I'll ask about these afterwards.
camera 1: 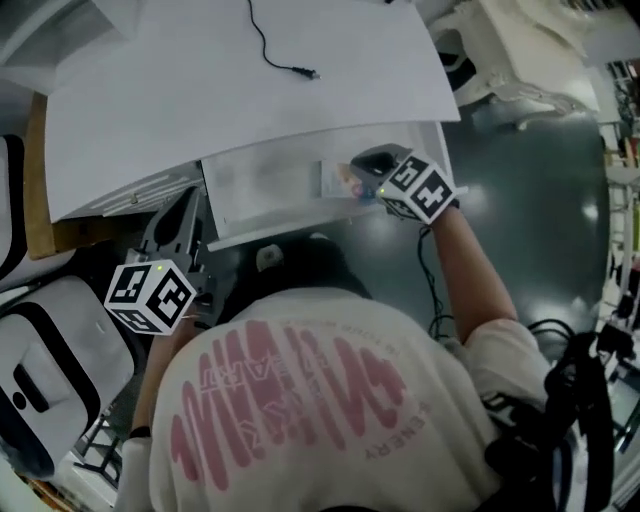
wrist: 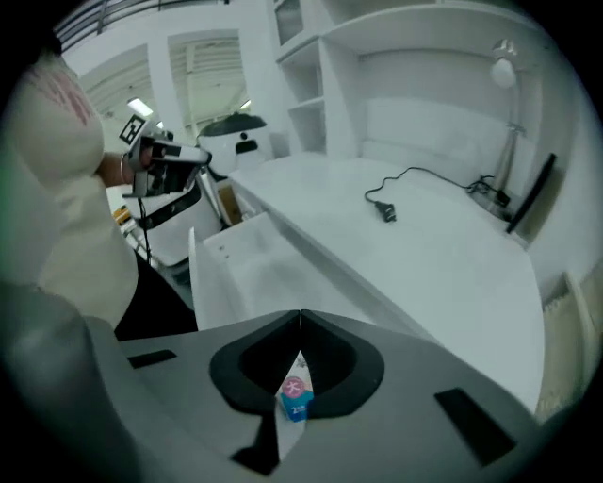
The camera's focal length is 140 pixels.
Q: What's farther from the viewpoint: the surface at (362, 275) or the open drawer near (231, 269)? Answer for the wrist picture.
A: open drawer near (231, 269)
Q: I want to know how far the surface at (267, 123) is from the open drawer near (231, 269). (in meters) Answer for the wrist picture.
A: 1.461
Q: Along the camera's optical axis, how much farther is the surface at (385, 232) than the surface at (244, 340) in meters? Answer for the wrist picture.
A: 0.128
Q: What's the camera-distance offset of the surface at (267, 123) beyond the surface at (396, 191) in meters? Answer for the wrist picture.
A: 0.847
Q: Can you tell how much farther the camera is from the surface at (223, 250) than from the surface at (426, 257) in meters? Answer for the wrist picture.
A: 0.177
